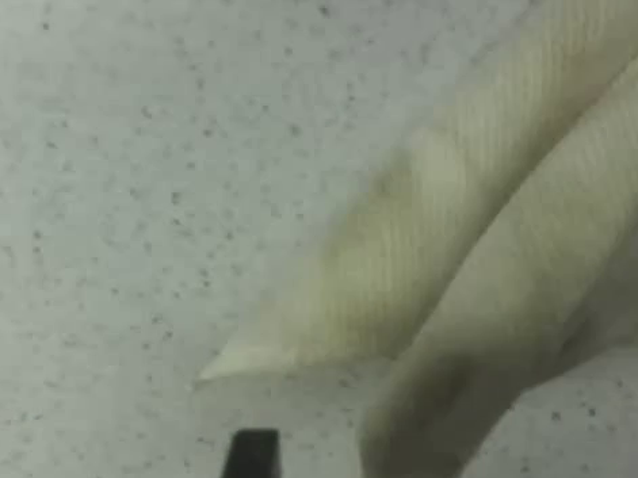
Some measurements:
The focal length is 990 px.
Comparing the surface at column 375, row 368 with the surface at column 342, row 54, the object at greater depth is the surface at column 375, row 368.
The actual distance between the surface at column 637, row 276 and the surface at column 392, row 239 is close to 0.06 m.
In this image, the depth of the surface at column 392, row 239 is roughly 0.22 m.
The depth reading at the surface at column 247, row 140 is 0.22 m.
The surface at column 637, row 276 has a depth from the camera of 0.24 m.
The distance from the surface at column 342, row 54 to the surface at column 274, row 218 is 0.04 m.
